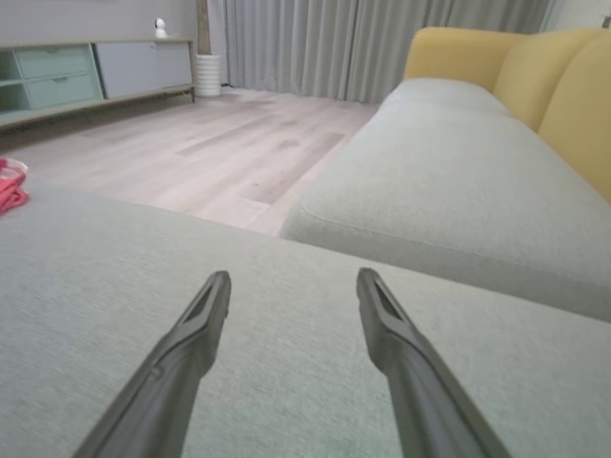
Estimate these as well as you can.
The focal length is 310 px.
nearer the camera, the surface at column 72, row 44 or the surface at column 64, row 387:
the surface at column 64, row 387
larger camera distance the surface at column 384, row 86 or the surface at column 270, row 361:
the surface at column 384, row 86
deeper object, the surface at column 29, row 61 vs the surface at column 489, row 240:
the surface at column 29, row 61
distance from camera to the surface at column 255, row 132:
210 cm
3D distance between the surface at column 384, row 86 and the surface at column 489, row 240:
320 cm
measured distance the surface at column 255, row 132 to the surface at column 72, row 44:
112 cm
